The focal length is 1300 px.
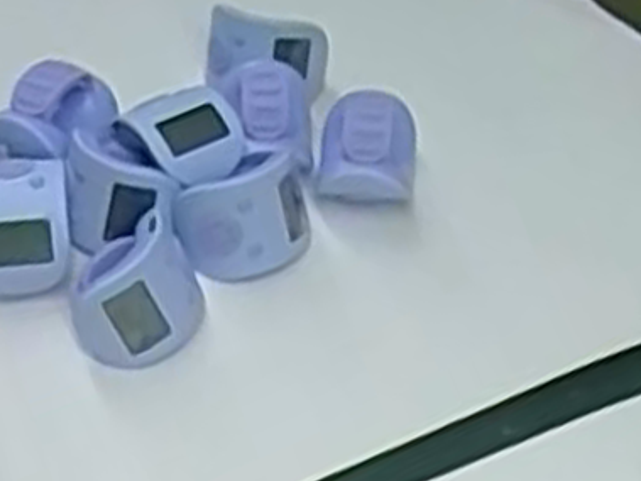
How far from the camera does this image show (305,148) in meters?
0.405

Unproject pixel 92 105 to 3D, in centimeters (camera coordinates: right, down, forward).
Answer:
(-7.3, -4.3, 41.3)

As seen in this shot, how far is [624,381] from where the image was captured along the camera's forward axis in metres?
0.359

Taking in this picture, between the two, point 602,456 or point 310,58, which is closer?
point 602,456

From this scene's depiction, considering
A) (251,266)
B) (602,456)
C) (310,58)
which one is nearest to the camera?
(602,456)

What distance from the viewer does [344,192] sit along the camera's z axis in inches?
15.45

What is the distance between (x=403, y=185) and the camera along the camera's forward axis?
0.397 m

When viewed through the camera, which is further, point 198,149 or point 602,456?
point 198,149

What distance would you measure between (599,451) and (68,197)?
0.545 ft

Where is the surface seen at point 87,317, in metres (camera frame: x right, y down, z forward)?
(-0.063, 0.021, 0.348)

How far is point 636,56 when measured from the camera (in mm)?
439

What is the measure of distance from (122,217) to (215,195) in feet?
0.097

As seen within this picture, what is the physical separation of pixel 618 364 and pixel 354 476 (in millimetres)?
81

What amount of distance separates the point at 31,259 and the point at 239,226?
59 mm

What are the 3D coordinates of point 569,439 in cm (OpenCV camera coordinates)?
(6.6, 5.3, 34.8)

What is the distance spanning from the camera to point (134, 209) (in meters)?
0.375

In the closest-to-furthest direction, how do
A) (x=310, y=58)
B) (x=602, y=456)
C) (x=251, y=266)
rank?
1. (x=602, y=456)
2. (x=251, y=266)
3. (x=310, y=58)

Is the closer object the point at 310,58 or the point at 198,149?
the point at 198,149

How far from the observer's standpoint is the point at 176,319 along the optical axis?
0.356m

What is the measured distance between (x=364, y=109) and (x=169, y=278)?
84 millimetres

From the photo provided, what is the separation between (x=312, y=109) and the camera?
1.416 feet

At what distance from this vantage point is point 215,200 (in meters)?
0.369
